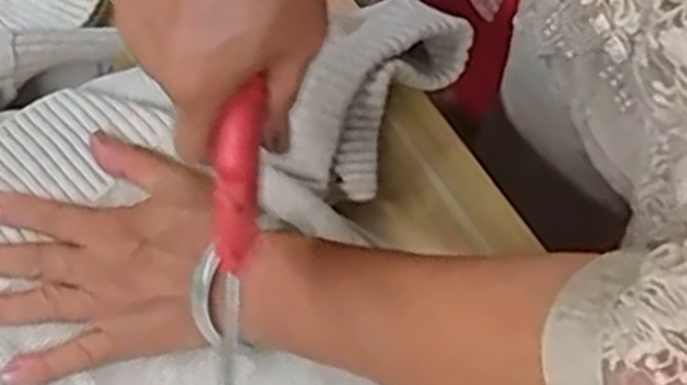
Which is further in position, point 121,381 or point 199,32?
point 121,381

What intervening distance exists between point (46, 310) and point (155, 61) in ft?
0.589

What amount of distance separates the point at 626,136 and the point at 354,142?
14.3cm

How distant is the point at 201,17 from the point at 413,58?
8.77 inches

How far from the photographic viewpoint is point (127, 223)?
17.29 inches

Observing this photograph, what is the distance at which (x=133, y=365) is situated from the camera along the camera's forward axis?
45.8 centimetres

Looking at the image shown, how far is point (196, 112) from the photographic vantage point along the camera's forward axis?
33.6 centimetres

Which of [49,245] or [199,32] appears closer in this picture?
[199,32]

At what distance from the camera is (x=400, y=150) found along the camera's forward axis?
0.561m

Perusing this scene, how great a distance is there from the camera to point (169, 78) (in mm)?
331

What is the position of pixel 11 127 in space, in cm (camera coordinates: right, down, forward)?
(-18.3, -3.5, 47.3)

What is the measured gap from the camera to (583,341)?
330 millimetres

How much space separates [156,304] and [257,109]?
0.461ft

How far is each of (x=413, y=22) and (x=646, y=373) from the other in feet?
0.912

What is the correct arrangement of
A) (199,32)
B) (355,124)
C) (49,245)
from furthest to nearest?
(355,124) → (49,245) → (199,32)

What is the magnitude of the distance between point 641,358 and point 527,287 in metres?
0.059

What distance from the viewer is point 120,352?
45.3 centimetres

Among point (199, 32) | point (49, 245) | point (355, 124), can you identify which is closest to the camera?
point (199, 32)

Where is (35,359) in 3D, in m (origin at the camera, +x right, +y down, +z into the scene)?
(-0.156, 0.085, 0.447)

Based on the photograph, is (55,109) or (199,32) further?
(55,109)

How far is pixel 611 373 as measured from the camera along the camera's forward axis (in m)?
0.319

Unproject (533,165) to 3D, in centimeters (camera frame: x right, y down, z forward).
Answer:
(17.4, -2.7, 85.0)

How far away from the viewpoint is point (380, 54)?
0.505 metres
